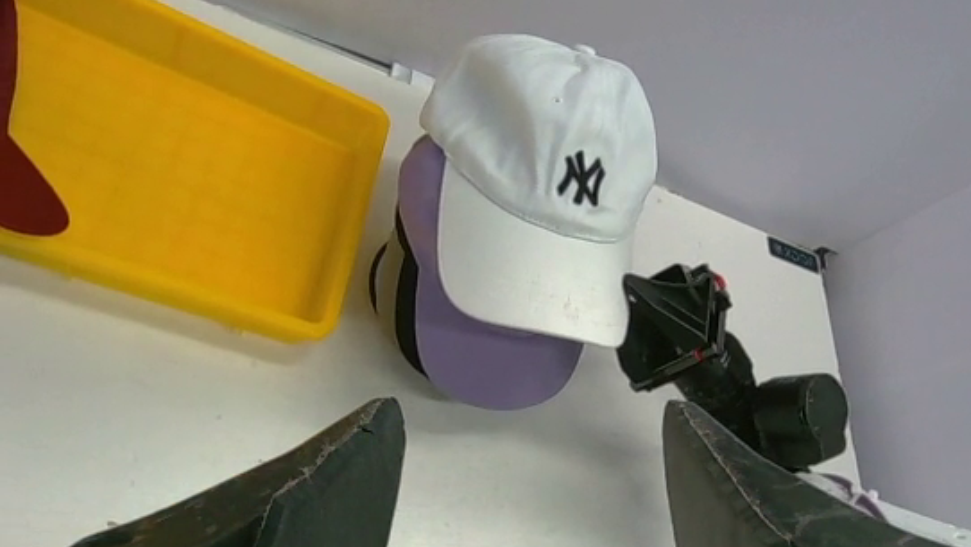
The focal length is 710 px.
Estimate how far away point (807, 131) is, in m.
0.87
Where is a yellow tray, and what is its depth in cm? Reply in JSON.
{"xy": [208, 167], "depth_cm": 61.2}
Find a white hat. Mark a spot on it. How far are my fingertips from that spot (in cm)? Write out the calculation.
Where the fingertips would meet: at (530, 416), depth ≈ 14.9 cm
White hat: at (540, 122), depth ≈ 47.9 cm
Forward = object depth − fingertip depth = 47.9 − 14.9 = 33.0 cm
Right of the fingertips ≈ -0.5 cm
Down from the fingertips ≈ -16.2 cm
Distance = √(forward² + right² + down²) = √(33.0² + (-0.5)² + (-16.2)²) = 36.8 cm
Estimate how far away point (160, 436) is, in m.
0.52
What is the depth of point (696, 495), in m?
0.11
